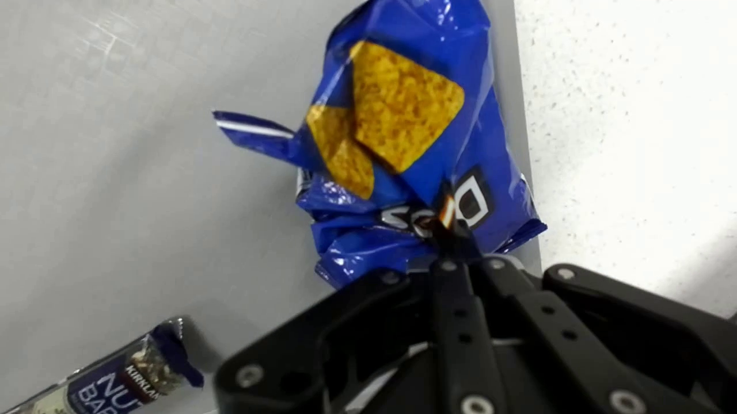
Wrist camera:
<question>how far between the surface at (x=676, y=81) and the surface at (x=382, y=237)</question>
<answer>0.208 m</answer>
<question>how far between the surface at (x=575, y=344) and the surface at (x=51, y=203)</question>
<answer>0.241 m</answer>
<question>how far between the surface at (x=163, y=142) and the surface at (x=618, y=130)</question>
<answer>0.252 m</answer>
<question>Estimate the camera's range to the surface at (x=676, y=81).</question>
<answer>0.240 m</answer>
<question>In this image, is the surface at (x=51, y=203) over 0.4 m away from the camera? (Y/N)</question>
<answer>N</answer>
<question>please estimate depth for the surface at (x=382, y=237)</question>
<answer>0.152 m</answer>
<question>Work out how far the surface at (x=618, y=130) is from the camera's viewpoint.</question>
<answer>0.248 m</answer>
